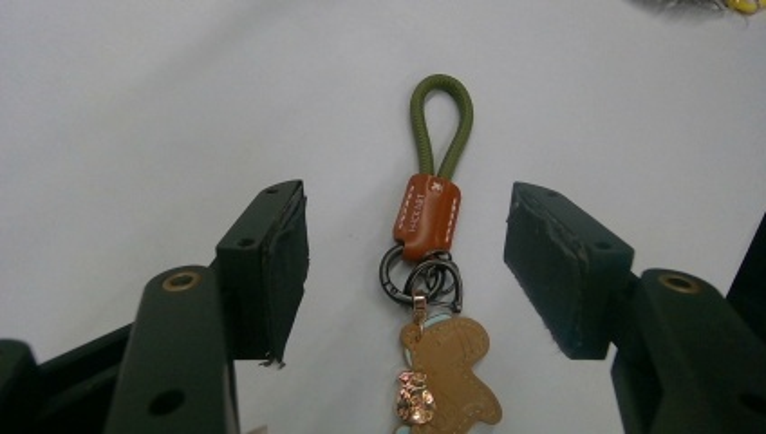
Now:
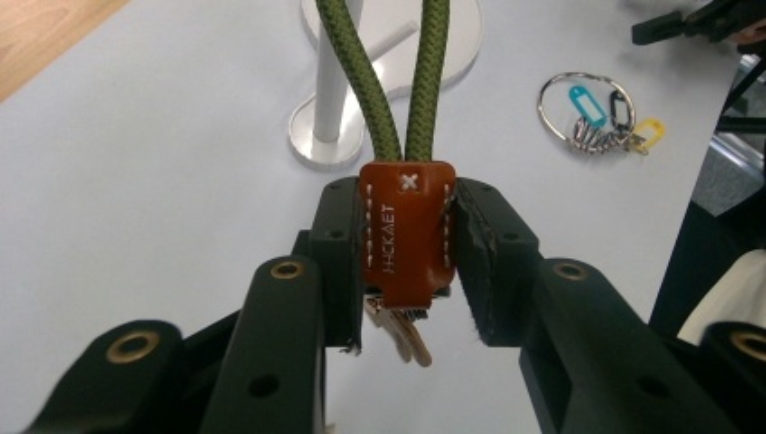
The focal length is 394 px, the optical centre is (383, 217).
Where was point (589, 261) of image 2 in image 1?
[654, 131]
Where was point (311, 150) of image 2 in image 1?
out of view
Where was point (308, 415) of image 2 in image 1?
on the gripper
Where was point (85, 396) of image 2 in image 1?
on the gripper
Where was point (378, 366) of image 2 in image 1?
hidden
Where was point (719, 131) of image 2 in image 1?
out of view
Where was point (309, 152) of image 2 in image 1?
out of view
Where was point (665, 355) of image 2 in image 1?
on the gripper
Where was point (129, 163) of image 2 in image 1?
out of view
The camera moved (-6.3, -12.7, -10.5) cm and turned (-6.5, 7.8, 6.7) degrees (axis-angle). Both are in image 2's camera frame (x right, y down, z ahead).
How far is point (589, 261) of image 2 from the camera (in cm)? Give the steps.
Same point in image 1: (654, 131)
Lens distortion: small
With the camera's turn undone = (654, 131) rotated by (6.5, -7.8, -6.7) degrees = (576, 64)
Shift in y = 64 - 261 = -197 px
Pixels from centre = 64 - 217 = -153 px
Depth = (focal length * move down - pixels from centre * move ahead) / shift = (394 * (-12.7) - (-153) * (-10.5)) / (-197) = (-5003.8 - 1606.5) / (-197) = -6610.3 / (-197) = 33.6 cm
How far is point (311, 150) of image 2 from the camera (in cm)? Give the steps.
Same point in image 1: out of view, so can't triangulate
Depth by eye ~ 29.8 cm
